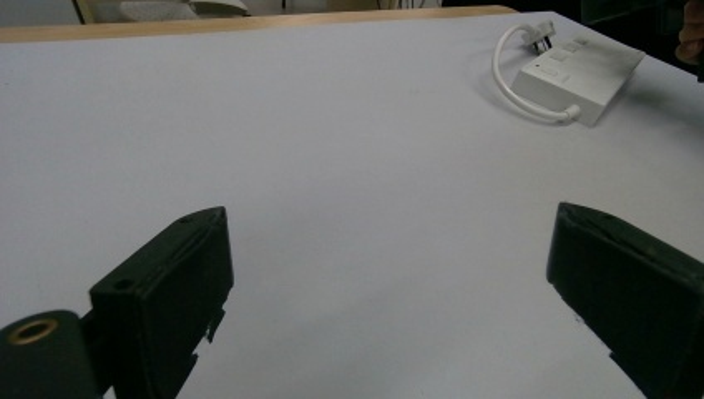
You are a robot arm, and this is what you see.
Query: Give a pixel on the power strip, and its distance along the optical axis in cm.
Result: column 581, row 73, 38 cm
